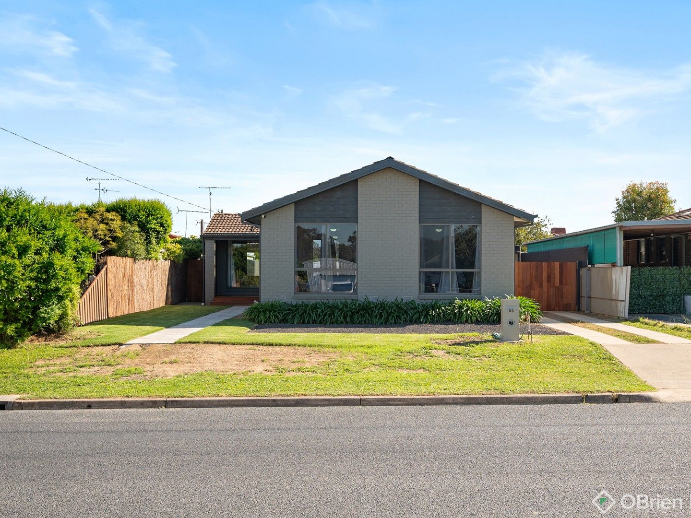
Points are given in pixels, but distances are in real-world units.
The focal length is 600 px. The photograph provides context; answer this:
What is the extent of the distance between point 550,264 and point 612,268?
283 centimetres

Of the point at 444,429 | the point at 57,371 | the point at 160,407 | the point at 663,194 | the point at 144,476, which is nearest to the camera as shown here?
the point at 144,476

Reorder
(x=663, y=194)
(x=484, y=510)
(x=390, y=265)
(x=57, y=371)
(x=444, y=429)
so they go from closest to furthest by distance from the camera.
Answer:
(x=484, y=510)
(x=444, y=429)
(x=57, y=371)
(x=390, y=265)
(x=663, y=194)

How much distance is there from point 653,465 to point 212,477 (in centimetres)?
400

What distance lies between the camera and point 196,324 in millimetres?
15672

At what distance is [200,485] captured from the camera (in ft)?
16.6

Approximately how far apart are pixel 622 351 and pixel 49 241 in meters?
11.9

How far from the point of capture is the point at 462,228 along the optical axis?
57.2ft

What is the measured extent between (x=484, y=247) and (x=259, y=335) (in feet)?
24.3

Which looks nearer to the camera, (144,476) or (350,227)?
(144,476)

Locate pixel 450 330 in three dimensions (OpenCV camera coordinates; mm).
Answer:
(2562, 1741, 14565)

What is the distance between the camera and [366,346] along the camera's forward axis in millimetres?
11980

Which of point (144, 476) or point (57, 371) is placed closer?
point (144, 476)

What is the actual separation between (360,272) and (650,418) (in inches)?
424

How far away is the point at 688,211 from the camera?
24.9 metres

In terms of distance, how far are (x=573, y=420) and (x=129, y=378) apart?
6691 mm

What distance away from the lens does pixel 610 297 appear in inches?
732

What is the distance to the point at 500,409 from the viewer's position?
26.1 ft

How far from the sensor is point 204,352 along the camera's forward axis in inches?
456

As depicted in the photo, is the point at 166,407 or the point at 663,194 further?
the point at 663,194

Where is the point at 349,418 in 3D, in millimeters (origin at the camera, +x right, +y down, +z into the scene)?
(46, 1987, 7441)

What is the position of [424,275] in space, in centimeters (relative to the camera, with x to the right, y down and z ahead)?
(232, 48, 1741)

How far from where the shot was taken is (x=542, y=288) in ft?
69.9
